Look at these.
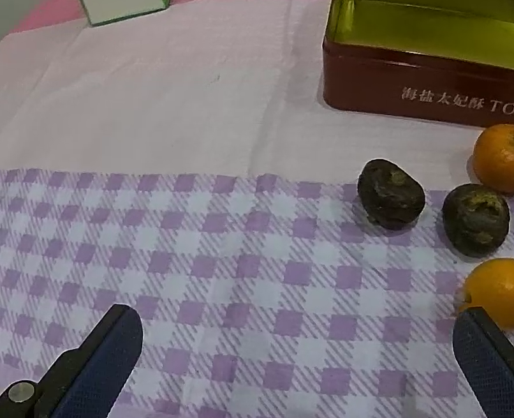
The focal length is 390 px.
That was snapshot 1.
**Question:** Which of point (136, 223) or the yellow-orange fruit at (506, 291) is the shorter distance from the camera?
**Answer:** the yellow-orange fruit at (506, 291)

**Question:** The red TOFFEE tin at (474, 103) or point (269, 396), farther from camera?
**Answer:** the red TOFFEE tin at (474, 103)

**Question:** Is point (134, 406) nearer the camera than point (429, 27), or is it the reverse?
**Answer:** point (134, 406)

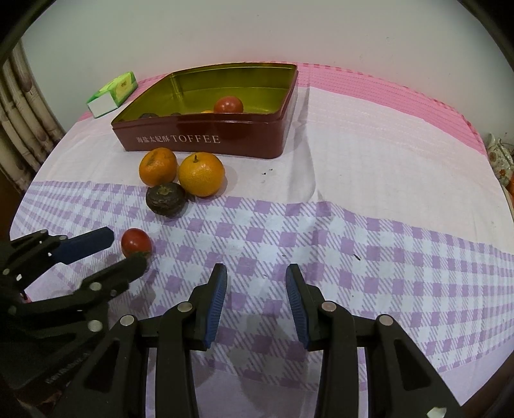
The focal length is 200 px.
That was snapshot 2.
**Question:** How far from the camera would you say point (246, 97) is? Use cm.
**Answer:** 27.2 cm

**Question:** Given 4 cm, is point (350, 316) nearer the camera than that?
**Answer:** no

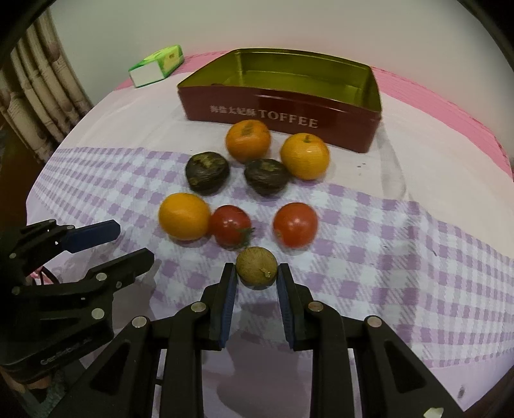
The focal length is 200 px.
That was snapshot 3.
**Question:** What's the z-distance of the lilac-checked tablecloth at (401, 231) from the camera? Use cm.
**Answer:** 13.2 cm

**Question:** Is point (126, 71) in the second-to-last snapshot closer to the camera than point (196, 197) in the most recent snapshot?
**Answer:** no

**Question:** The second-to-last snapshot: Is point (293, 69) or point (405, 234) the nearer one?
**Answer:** point (405, 234)

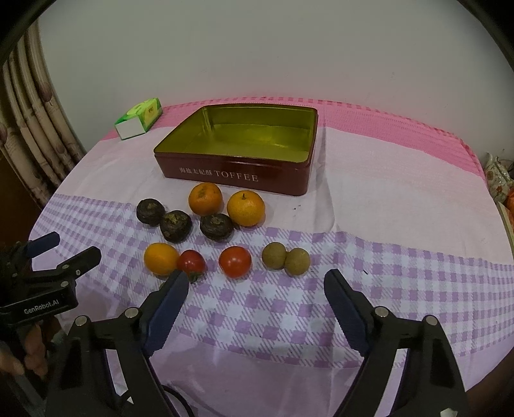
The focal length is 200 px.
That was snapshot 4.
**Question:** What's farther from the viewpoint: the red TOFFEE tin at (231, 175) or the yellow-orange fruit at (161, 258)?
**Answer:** the red TOFFEE tin

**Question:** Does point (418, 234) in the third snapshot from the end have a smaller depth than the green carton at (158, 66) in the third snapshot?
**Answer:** yes

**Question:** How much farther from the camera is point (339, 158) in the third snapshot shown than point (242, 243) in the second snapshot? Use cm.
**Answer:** 2.5 cm

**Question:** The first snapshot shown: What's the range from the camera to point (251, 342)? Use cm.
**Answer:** 17.9 cm

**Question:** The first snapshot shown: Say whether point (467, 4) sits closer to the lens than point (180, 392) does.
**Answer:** no

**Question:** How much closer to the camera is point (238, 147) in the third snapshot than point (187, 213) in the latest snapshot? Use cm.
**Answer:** 8.8 cm

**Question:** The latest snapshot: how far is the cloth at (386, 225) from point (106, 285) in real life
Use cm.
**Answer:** 36.6 cm

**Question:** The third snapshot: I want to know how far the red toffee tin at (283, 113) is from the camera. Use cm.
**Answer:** 17.8 cm

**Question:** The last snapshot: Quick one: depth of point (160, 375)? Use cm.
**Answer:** 13.5 cm

